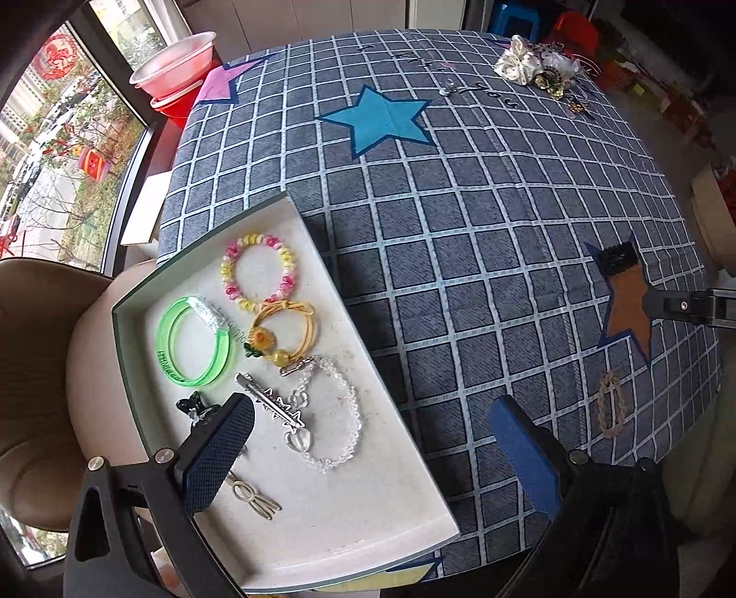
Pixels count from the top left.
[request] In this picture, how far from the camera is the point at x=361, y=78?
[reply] 10.9 inches
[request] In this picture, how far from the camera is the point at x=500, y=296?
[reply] 8.5 inches
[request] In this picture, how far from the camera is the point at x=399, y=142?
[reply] 9.8 inches
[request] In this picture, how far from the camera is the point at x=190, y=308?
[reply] 8.5 inches
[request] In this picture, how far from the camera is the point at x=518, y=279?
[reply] 8.5 inches
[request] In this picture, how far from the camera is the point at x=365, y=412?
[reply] 7.8 inches
